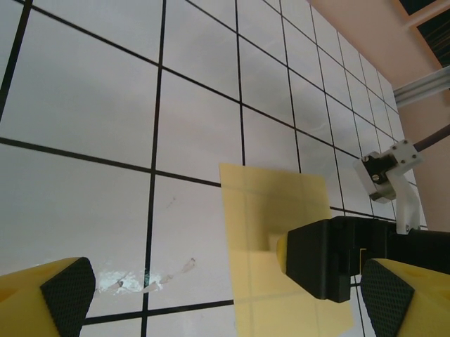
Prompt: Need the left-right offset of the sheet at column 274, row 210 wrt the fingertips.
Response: 5.2cm to the right

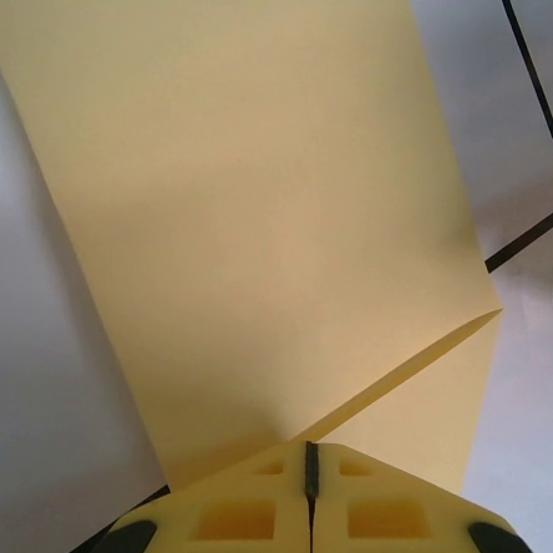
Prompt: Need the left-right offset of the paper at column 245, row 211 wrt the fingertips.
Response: 1.4cm to the left

